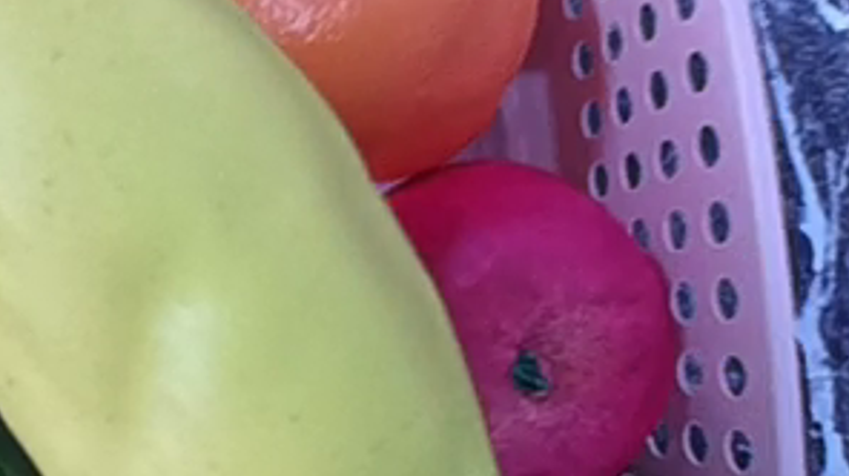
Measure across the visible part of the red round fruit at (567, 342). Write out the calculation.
Physical span ≈ 6.5 cm
Endpoints: (498, 161), (618, 474)
Apparent span = √((618 - 498)² + (474 - 161)²) = 335 px
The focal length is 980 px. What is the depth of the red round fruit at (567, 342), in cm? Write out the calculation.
Depth = focal length · physical span / apparent span = 980 · 6.5 / 335 = 19.0 cm
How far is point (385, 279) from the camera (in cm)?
6.5
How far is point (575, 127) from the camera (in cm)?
23.1
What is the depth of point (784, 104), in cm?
26.6
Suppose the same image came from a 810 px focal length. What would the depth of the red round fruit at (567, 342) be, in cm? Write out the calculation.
Depth = focal length · physical span / apparent span = 810 · 6.5 / 335 = 15.7 cm
